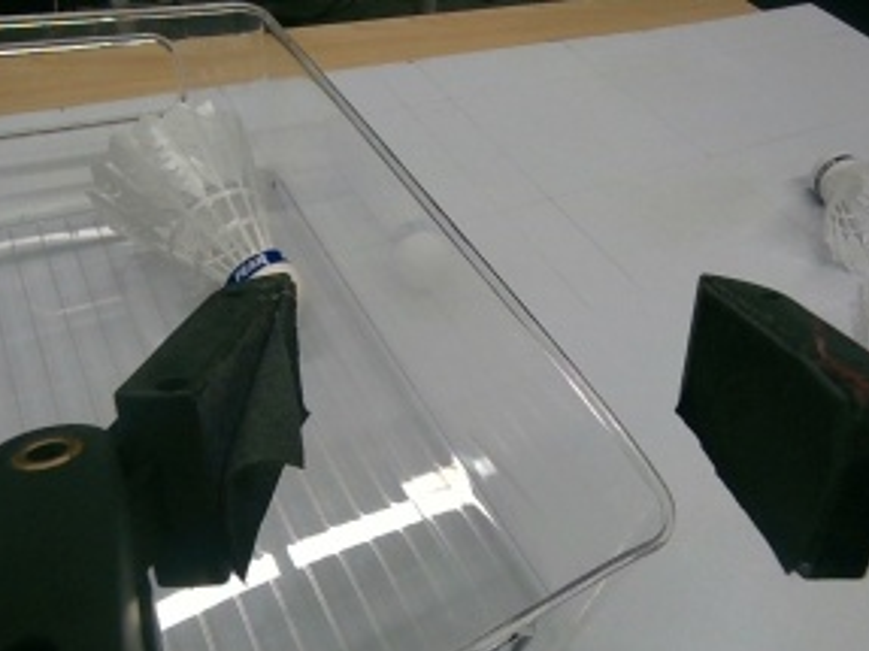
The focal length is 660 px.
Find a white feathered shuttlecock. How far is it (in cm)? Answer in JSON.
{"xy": [177, 180], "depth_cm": 23.0}
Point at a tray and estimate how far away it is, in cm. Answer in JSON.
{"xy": [476, 498], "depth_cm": 21.9}
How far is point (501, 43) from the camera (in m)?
0.456
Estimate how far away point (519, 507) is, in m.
0.220
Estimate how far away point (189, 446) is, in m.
0.074
